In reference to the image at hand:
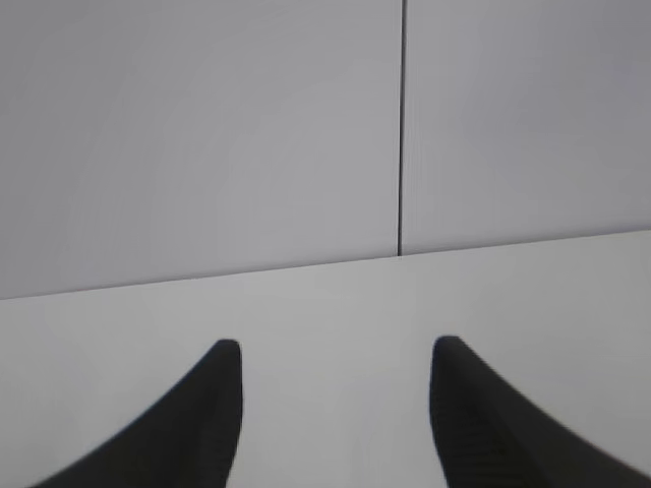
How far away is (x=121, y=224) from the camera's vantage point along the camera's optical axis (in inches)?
15.65

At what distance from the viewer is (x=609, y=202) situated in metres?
0.43

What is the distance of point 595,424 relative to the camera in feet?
0.92

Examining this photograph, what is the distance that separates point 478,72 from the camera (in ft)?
1.18

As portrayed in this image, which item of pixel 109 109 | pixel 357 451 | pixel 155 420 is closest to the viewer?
pixel 155 420

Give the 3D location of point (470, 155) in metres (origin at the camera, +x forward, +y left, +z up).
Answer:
(0.394, -0.114, 0.057)

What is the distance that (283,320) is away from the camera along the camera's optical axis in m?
0.37

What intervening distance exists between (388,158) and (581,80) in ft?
0.49

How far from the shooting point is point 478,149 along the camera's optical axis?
392 millimetres

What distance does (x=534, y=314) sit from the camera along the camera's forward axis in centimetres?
35.8

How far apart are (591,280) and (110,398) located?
0.35 meters

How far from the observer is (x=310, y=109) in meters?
0.36

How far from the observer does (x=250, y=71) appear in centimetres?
34.6

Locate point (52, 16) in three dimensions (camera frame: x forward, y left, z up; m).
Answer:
(0.317, 0.172, 0.132)

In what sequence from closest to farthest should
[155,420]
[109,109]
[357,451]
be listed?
[155,420]
[357,451]
[109,109]

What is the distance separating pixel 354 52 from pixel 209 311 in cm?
21.9

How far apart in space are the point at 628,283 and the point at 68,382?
0.41 metres

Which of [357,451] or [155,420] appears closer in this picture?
[155,420]

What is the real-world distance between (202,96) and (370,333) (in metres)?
0.20

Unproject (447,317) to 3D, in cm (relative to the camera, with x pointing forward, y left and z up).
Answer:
(36.1, -8.8, -6.5)

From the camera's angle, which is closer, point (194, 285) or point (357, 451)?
point (357, 451)

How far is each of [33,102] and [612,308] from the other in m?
0.43

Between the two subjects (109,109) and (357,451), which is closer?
(357,451)
